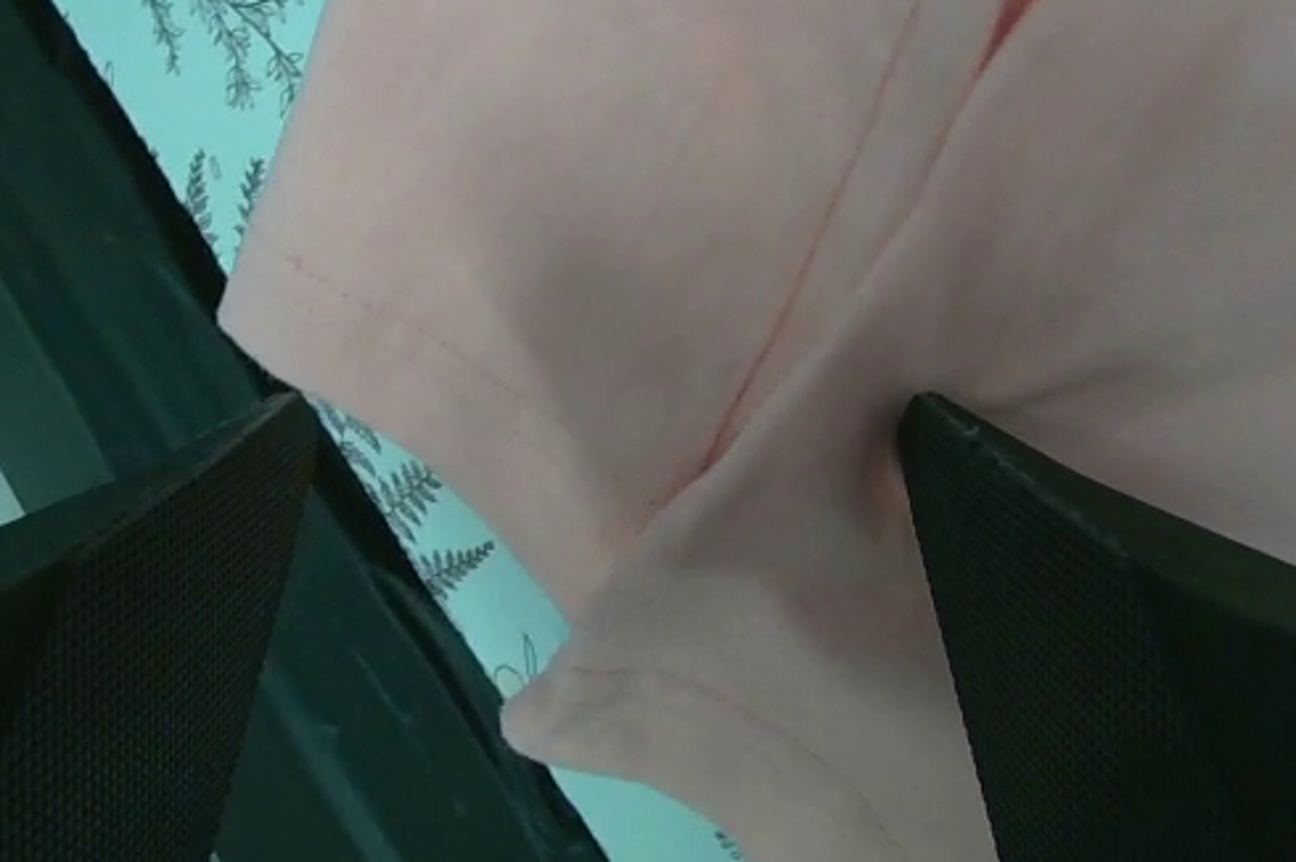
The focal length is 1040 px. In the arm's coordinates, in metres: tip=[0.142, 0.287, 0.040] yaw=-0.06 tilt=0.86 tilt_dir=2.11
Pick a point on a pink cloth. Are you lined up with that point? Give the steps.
Pink cloth: at (839, 27)
Spot straight below the gripper: (667, 388)
Error right in the image: about 0.025 m
Error up in the image: about 0.055 m
Image right, in the arm's axes = (cos(yaw), sin(yaw)) = (cos(-0.06), sin(-0.06)) = (0.998, -0.060)
Image up, in the arm's axes = (-sin(yaw), cos(yaw)) = (0.060, 0.998)
Move = error right * image right + error up * image up = 0.025 * (0.998, -0.060) + 0.055 * (0.060, 0.998) = (0.028, 0.053) m
Goal = tip + move = (0.142, 0.287) + (0.028, 0.053) = (0.170, 0.340) m
Length of the move = sqrt(0.028^2 + 0.053^2) = 0.060 m
Lined up (within 0.02 m)? 0.060 >= 0.02, so no
